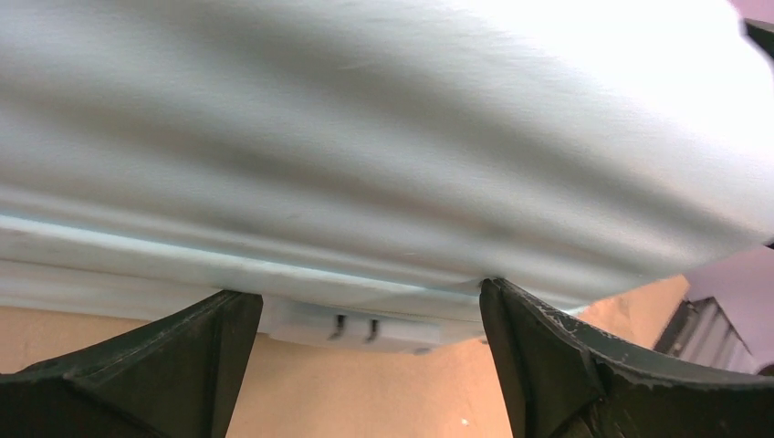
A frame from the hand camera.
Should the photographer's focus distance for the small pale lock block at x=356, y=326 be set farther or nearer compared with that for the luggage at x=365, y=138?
farther
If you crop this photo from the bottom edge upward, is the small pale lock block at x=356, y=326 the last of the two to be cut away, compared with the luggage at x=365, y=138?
no
